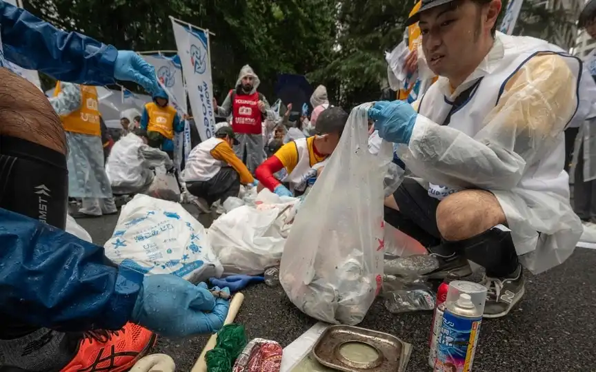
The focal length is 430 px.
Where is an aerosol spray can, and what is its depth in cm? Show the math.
Location: (436, 322)
Edge pixels: (430, 367), (443, 282)
Apparent size = sqrt((443 - 430)**2 + (367 - 282)**2) = 86 px
Real size ~ 18.9 cm
Depth = focal length * real size / apparent size = 430 * 18.9 / 86 = 94.5 cm
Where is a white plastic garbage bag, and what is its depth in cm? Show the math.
Location: (339, 232)
Edge pixels: (321, 319), (366, 104)
Apparent size = sqrt((366 - 321)**2 + (319 - 104)**2) = 220 px
Real size ~ 57.2 cm
Depth = focal length * real size / apparent size = 430 * 57.2 / 220 = 111.8 cm
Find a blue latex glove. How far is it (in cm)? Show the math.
Location: (178, 307)
Edge pixels: (136, 300), (227, 314)
Apparent size = sqrt((227 - 136)**2 + (314 - 300)**2) = 92 px
Real size ~ 14.4 cm
Depth = focal length * real size / apparent size = 430 * 14.4 / 92 = 67.3 cm
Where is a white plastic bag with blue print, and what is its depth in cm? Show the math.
Location: (161, 241)
Edge pixels: (117, 223), (222, 267)
Apparent size = sqrt((222 - 117)**2 + (267 - 223)**2) = 114 px
Real size ~ 34.8 cm
Depth = focal length * real size / apparent size = 430 * 34.8 / 114 = 131.3 cm
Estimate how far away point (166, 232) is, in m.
1.33
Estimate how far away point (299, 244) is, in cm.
113.9
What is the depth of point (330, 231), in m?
1.11
